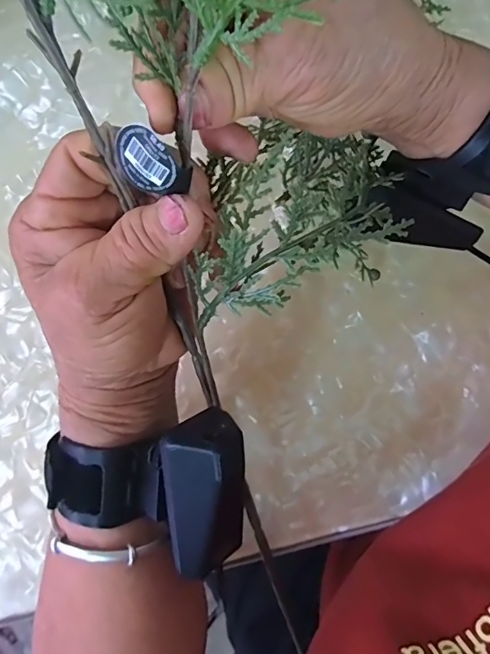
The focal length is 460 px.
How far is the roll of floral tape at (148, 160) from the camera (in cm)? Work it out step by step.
Edge pixels: (116, 136), (188, 192)
True size: about 3.2 cm
Apparent size = sqrt((188 - 116)^2 + (192 - 136)^2) = 91 px
Distance = focal length * true size / apparent size = 460 * 3.2 / 91 = 16.2 cm
